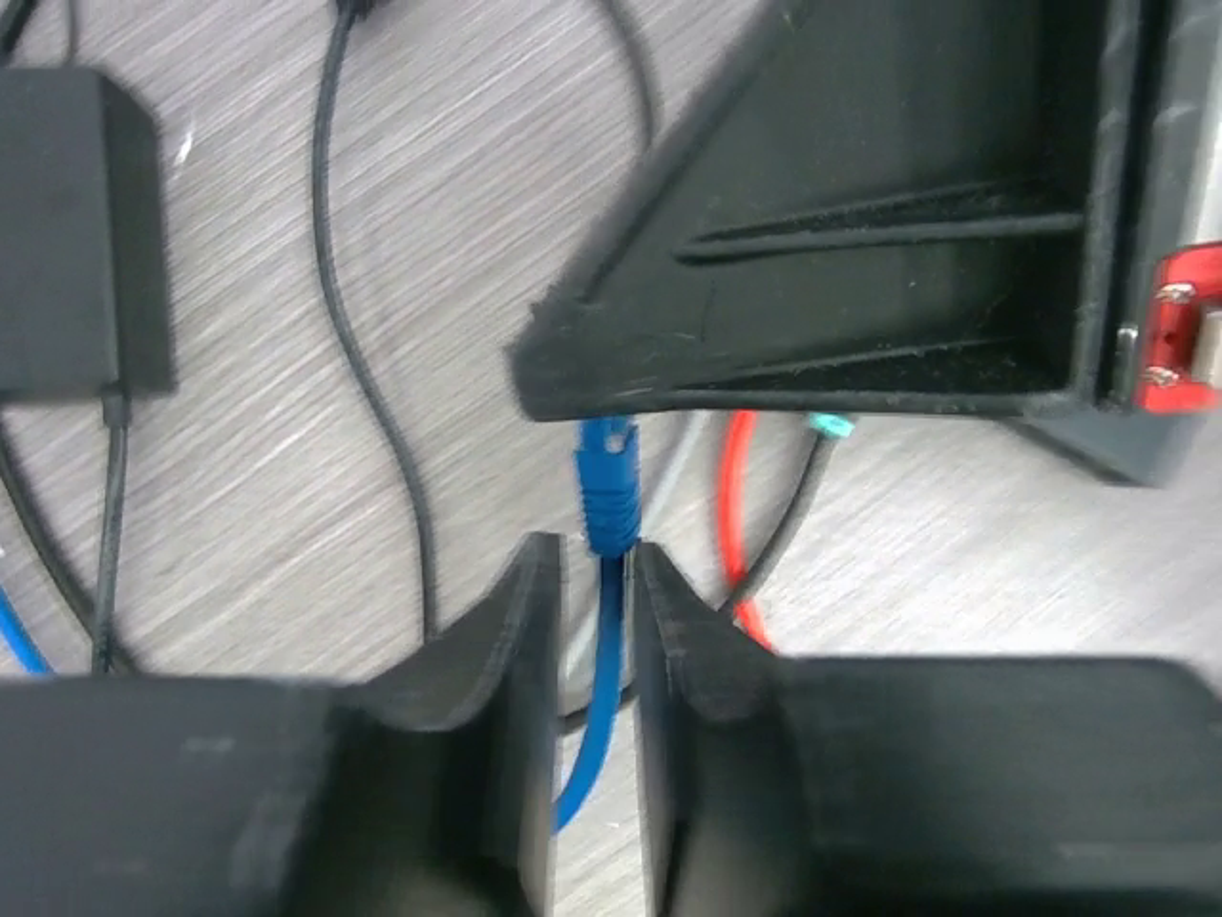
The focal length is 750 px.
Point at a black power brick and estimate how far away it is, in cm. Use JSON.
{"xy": [83, 228], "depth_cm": 23.4}
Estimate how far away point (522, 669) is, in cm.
8.3
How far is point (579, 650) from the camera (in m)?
0.263
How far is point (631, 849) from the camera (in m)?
0.263
